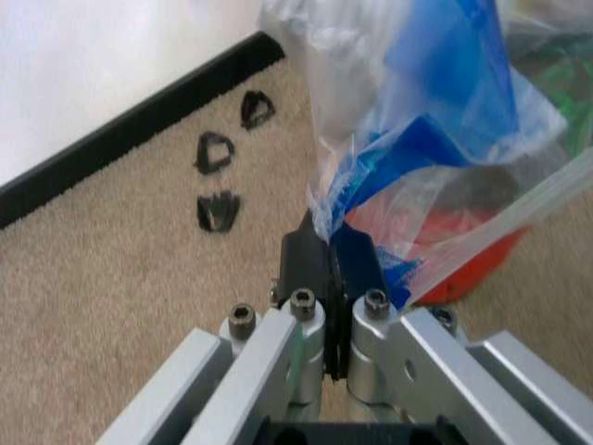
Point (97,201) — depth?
18.2 inches.
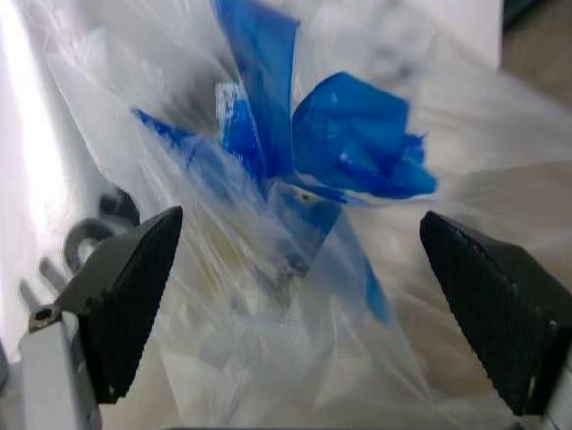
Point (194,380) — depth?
8.6 inches.
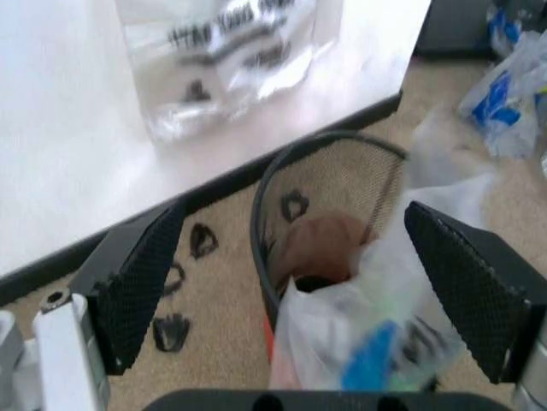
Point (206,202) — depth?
23.7 inches.
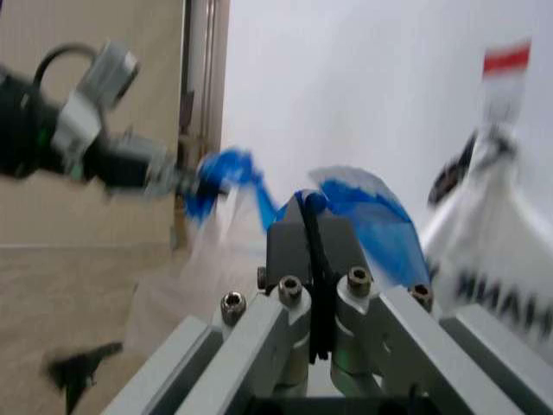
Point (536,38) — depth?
14.2 inches.
